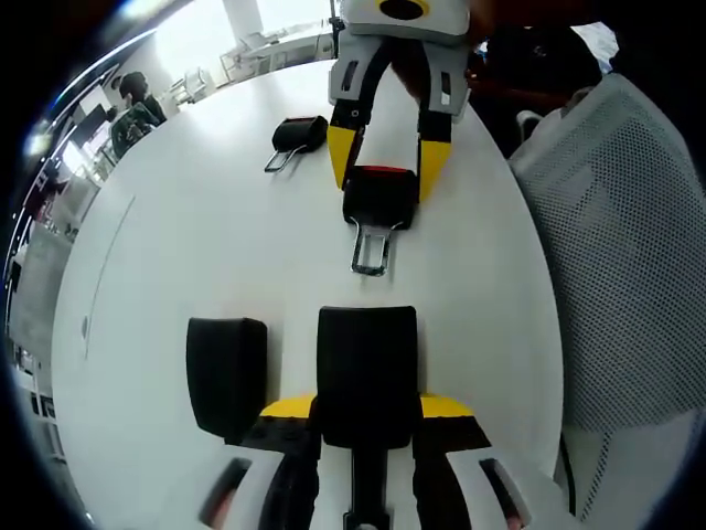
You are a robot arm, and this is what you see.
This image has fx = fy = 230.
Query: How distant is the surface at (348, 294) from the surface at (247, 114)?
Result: My estimate is 34.9 cm.
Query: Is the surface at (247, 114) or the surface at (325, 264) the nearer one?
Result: It's the surface at (325, 264).
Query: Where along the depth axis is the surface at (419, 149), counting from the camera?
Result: Maybe 13.6 cm.
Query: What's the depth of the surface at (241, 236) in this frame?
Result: I'd estimate 16.9 cm.
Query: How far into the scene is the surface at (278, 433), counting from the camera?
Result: Close to 6.7 cm.
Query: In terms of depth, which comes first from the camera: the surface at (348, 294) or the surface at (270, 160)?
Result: The surface at (348, 294) sits closer.
